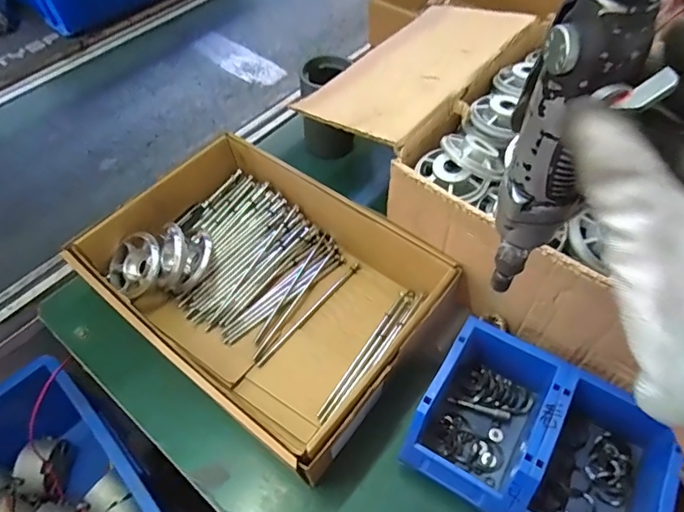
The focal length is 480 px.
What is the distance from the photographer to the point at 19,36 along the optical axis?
3.244 feet

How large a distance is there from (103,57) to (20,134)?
0.252 m

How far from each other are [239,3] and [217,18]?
0.231 feet

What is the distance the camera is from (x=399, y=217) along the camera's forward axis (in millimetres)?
542

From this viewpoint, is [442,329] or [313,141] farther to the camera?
[313,141]

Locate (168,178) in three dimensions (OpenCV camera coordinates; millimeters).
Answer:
(-220, -98, 611)

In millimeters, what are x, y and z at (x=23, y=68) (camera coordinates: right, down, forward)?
(-638, -376, 963)

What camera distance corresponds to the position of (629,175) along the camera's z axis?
17.8cm

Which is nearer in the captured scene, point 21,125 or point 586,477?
point 586,477

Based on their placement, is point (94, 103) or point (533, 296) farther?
point (94, 103)

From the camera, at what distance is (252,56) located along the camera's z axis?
3.079 feet

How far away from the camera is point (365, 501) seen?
1.542ft

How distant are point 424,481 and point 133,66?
91.9cm

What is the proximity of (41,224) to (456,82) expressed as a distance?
61.7cm

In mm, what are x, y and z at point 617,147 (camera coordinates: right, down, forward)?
(102, -40, 177)

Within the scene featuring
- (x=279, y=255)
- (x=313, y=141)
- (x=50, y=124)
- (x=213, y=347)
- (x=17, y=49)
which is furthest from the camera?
(x=17, y=49)

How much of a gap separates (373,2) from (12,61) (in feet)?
2.361

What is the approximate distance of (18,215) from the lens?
73.1 cm

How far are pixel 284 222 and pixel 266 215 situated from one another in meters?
0.025

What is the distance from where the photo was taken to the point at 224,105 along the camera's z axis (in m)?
0.864

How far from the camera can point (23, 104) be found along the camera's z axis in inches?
34.98

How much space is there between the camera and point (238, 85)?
891 millimetres

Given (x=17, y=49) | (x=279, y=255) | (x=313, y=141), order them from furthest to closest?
(x=17, y=49)
(x=313, y=141)
(x=279, y=255)
